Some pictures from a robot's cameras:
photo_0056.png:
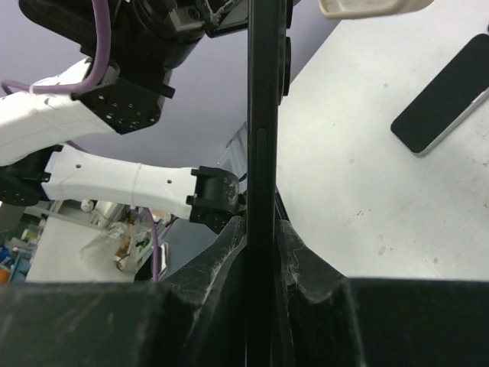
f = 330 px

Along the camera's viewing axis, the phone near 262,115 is 91 millimeters out.
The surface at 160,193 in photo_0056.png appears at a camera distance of 468 millimeters.
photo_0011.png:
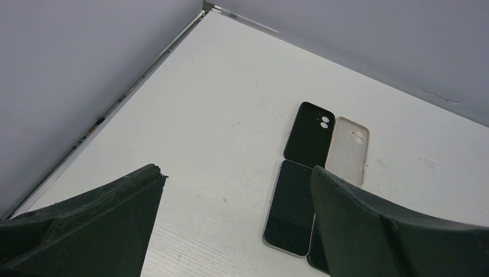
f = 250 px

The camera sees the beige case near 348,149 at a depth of 484 millimeters.
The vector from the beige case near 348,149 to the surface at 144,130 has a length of 377 millimeters.
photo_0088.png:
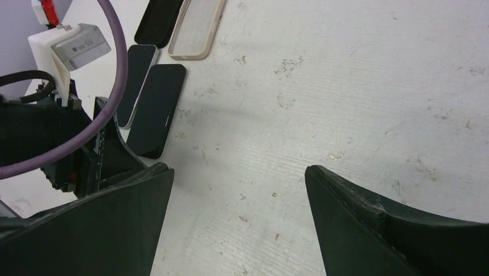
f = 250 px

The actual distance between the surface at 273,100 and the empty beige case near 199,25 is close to 191 millimeters.
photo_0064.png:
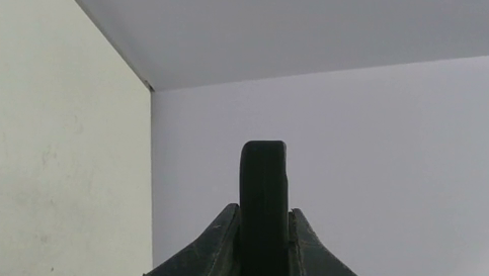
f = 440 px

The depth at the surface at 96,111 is 653 millimeters.
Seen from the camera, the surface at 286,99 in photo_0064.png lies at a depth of 923 millimeters.
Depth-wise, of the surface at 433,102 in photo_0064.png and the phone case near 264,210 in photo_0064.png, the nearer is the phone case near 264,210 in photo_0064.png.
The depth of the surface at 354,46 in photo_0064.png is 834 millimeters.
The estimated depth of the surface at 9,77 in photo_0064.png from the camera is 468 millimeters.
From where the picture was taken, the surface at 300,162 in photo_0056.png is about 567 millimeters away.
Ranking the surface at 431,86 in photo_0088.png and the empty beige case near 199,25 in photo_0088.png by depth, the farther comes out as the empty beige case near 199,25 in photo_0088.png.
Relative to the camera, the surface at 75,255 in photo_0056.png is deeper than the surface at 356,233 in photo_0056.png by 2380 millimeters.
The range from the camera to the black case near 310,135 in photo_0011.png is 478 millimeters.
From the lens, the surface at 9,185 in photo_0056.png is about 422 millimeters away.
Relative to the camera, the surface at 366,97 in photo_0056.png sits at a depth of 491 millimeters.
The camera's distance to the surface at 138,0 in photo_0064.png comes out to 701 millimeters.
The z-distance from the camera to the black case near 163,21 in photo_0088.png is 429 millimeters.
